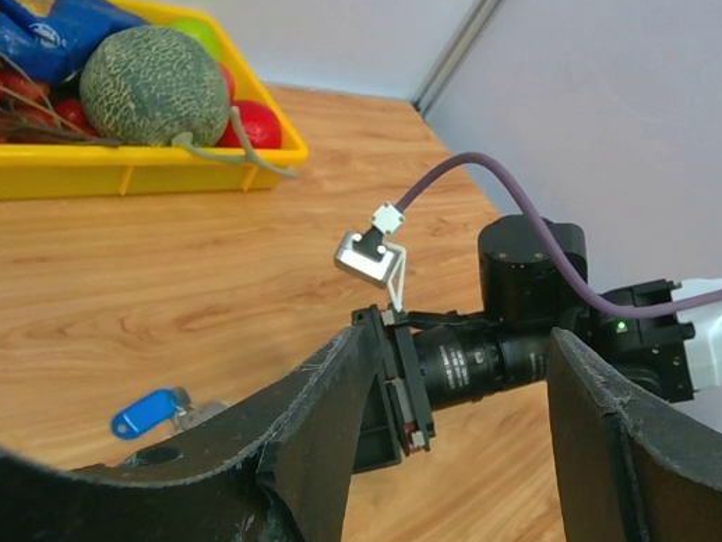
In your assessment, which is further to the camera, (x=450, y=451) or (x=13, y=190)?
(x=450, y=451)

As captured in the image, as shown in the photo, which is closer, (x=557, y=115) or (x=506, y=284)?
(x=506, y=284)

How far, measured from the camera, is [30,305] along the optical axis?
0.473 metres

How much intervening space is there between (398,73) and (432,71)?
0.242 feet

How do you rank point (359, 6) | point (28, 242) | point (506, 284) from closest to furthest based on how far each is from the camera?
1. point (506, 284)
2. point (28, 242)
3. point (359, 6)

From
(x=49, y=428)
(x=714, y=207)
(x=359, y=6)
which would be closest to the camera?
(x=49, y=428)

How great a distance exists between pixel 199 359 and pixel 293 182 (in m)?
0.284

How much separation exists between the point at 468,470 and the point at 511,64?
67.4cm

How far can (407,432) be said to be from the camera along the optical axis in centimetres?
38.3

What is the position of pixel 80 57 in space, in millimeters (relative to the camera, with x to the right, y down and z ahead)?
(-228, -176, 539)

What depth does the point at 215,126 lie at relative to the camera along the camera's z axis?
1.887 ft

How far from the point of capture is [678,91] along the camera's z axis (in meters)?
0.765

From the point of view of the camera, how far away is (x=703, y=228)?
76.2 centimetres

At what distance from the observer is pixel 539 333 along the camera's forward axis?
0.383 m

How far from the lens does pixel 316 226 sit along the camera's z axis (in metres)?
0.685

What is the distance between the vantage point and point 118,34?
0.548 meters

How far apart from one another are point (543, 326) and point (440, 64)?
76.9cm

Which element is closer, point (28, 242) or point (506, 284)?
point (506, 284)

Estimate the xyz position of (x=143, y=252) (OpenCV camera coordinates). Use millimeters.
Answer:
(-182, -16, 552)

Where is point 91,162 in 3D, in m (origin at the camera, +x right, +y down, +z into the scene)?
(-0.210, -0.086, 0.518)

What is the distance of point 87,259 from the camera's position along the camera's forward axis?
522 millimetres

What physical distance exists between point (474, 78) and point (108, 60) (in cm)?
64.2
